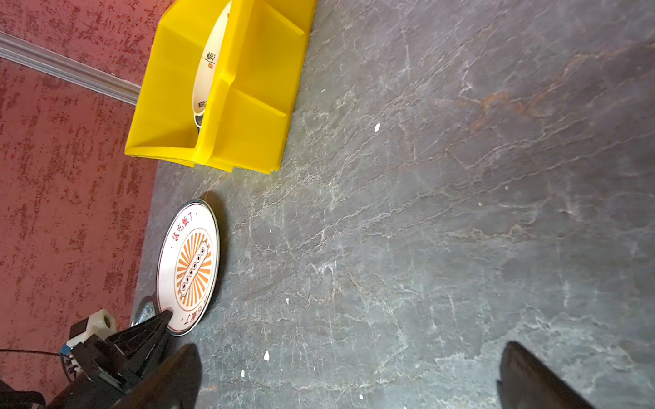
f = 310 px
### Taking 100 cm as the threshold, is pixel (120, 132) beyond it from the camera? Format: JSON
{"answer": false}

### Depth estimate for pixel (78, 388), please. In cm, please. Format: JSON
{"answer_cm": 39.7}

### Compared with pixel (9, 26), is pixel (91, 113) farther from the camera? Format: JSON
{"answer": true}

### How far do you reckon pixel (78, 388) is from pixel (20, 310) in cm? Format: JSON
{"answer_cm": 34.8}

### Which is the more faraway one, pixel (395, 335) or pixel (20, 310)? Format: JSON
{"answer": "pixel (20, 310)"}

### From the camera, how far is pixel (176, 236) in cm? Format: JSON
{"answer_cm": 53.3}

